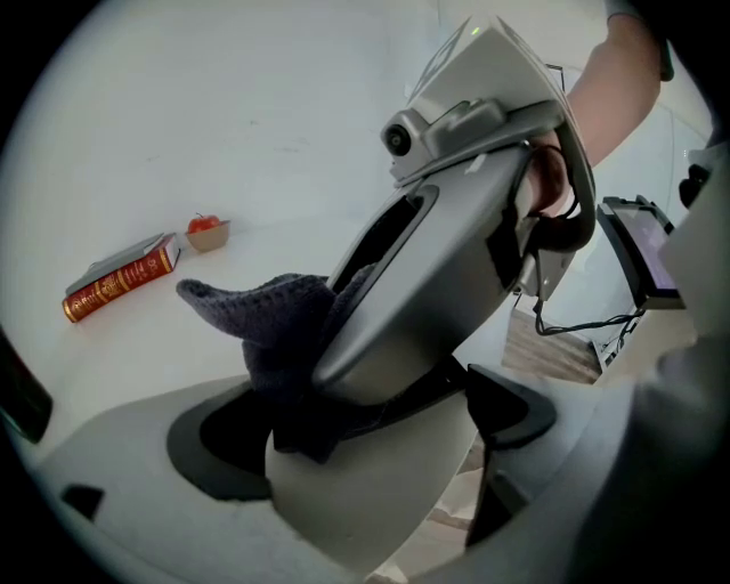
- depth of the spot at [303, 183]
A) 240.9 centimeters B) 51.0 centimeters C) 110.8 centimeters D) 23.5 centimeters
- B)
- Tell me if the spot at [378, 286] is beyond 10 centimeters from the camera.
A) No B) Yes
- A)
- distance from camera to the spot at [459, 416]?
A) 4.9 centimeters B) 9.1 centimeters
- B)
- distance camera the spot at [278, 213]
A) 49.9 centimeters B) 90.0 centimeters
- A)
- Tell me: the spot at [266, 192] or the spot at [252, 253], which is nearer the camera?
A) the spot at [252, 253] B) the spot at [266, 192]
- A)
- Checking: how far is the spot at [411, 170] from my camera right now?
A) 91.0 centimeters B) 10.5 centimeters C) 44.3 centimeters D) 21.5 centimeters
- B)
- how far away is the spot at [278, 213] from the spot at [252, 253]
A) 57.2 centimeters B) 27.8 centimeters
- B)
